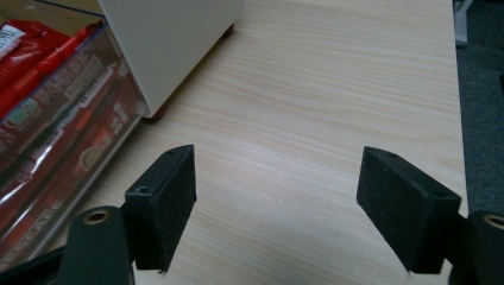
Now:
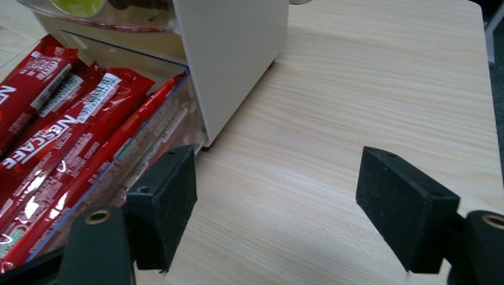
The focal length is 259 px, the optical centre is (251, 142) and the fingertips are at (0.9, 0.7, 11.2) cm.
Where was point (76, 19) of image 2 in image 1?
out of view
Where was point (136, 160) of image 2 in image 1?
[41, 127]
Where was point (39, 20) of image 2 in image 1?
out of view
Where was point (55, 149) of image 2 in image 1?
out of view
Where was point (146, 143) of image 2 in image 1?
[55, 106]
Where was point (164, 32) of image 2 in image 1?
out of view
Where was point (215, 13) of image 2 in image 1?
out of view
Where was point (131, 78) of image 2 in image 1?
[39, 33]
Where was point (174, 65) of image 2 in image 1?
[89, 16]
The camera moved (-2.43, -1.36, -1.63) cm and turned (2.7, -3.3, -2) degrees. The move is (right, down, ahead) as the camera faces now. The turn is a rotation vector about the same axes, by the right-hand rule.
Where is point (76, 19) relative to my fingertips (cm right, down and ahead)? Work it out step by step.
Same point in image 1: out of view, so can't triangulate
Estimated depth ≈ 13.8 cm
Right of the camera = (x - centre x) * depth / focal length = (76 - 251) * 13.8 / 259 = -9.3 cm
Down from the camera = (y - centre y) * depth / focal length = (19 - 142) * 13.8 / 259 = -6.6 cm
From the fingertips = (right, down, depth) - fingertips = (-9.3, -6.6, 13.8) - (0.9, 0.7, 11.2) = (-10.2, -7.3, 2.6) cm
Between the fingers? no
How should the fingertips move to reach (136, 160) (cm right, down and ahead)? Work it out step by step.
Same point in image 1: (41, 127)
Lens distortion: small
Corrected for the turn = (41, 127) rotated by (-2.7, 3.3, 2) degrees = (65, 133)
Parallax in x = 65 - 136 = -71 px
Pixels from centre = 65 - 251 = -186 px
Depth = (focal length * move right - pixels from centre * move ahead) / parallax = (259 * (-2.43) - (-186) * (-1.63)) / (-71) = (-629.37 - 303.18) / (-71) = -932.55 / (-71) = 13.1 cm
Right of the camera = (x - centre x) * depth / focal length = (136 - 251) * 13.1 / 259 = -5.8 cm
Down from the camera = (y - centre y) * depth / focal length = (160 - 142) * 13.1 / 259 = 0.9 cm
From the fingertips = (right, down, depth) - fingertips = (-5.8, 0.9, 13.1) - (0.9, 0.7, 11.2) = (-6.7, 0.2, 1.9) cm
Between the fingers? no
